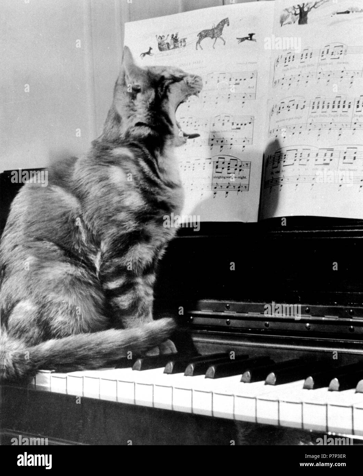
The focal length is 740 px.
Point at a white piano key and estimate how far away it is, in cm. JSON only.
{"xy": [215, 395], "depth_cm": 72.9}
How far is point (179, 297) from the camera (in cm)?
87.6
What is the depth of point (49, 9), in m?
1.07
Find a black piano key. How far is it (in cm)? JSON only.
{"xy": [233, 367], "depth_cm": 77.3}
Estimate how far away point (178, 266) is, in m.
0.88
